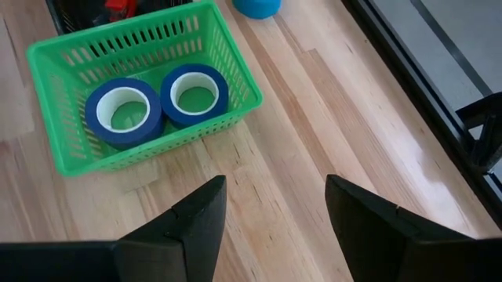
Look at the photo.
Calculate the gripper-frame translation, excluding approach, that aligns the gripper with the blue tape roll at pixel (122, 90). Measure in meters. Round it.
Answer: Left 0.13 m and up 0.02 m.
if the hand moves 0.2 m straight ahead, does it still fall short of the blue tape roll at pixel (122, 90)
Answer: No.
